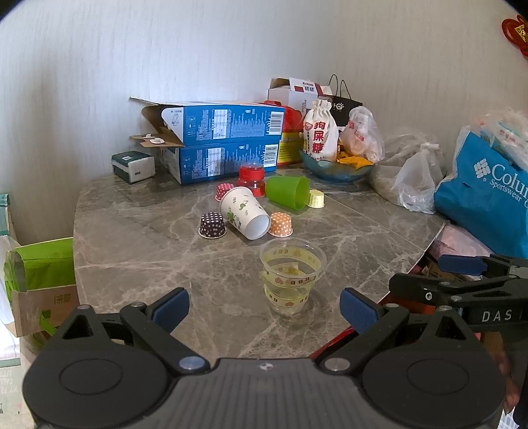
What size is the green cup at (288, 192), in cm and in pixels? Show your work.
Actual span: about 9.8 cm
Endpoints: (265, 191), (309, 193)
Span in pixels = sqrt((309 - 265)^2 + (193 - 191)^2) = 44 px
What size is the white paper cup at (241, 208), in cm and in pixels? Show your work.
Actual span: about 10.0 cm
Endpoints: (228, 191), (261, 236)
Span in pixels = sqrt((261 - 228)^2 + (236 - 191)^2) = 56 px
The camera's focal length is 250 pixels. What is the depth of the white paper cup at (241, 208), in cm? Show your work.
Distance from the camera = focal length * actual span / span in pixels = 250 * 10.0 / 56 = 44.6 cm
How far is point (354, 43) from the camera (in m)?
0.857
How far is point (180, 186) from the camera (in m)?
0.601
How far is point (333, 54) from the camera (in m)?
0.967
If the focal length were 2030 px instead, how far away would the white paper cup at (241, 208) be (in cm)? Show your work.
Distance from the camera = focal length * actual span / span in pixels = 2030 * 10.0 / 56 = 362.5 cm
